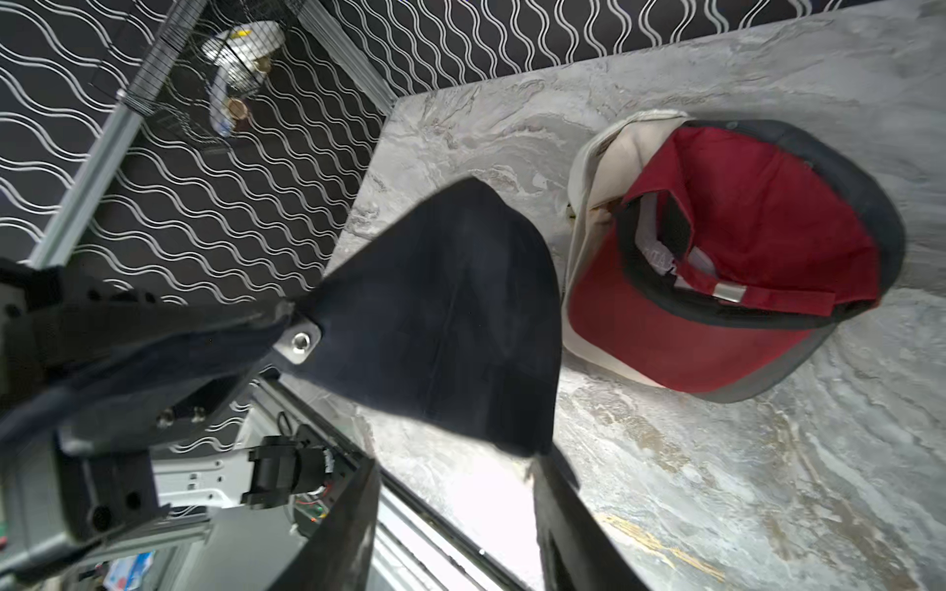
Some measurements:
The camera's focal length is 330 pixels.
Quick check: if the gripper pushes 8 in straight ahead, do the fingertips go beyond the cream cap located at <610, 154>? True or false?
False.
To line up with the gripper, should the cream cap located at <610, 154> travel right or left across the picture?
Left.
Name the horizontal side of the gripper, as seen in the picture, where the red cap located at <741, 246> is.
Right.
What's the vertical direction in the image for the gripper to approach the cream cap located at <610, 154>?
Up.
